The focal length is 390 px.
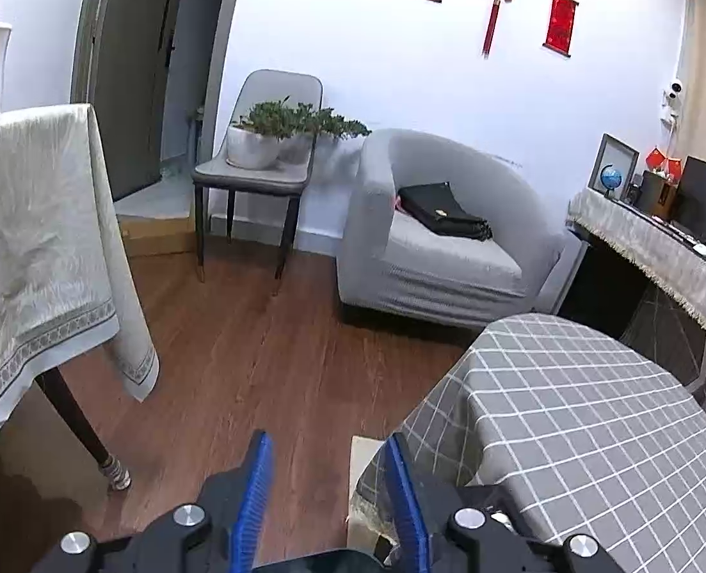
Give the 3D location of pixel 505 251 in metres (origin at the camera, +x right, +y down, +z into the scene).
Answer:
(0.564, -0.143, 1.379)

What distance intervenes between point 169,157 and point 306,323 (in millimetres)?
2304

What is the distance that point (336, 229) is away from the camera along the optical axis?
1.85 meters

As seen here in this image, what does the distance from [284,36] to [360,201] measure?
95.2 cm

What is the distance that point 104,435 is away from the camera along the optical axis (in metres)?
0.74

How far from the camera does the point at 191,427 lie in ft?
2.76

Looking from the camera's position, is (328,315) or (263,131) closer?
(263,131)

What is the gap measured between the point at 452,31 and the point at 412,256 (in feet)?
3.56

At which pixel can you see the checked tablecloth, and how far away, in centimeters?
(586, 430), 34.3 centimeters

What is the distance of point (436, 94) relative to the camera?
5.115 ft

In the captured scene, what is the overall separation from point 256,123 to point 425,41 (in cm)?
84.2

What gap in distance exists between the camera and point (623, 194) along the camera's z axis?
5.337 feet

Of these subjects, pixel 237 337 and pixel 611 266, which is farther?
pixel 611 266

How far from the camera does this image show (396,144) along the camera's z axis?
1.48 m

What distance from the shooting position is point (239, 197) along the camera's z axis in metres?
1.79

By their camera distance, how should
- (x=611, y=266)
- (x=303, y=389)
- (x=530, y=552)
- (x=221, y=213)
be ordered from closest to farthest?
(x=530, y=552) < (x=303, y=389) < (x=611, y=266) < (x=221, y=213)

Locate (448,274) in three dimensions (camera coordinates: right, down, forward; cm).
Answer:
(30.3, -4.4, 123.0)

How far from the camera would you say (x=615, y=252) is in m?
1.51
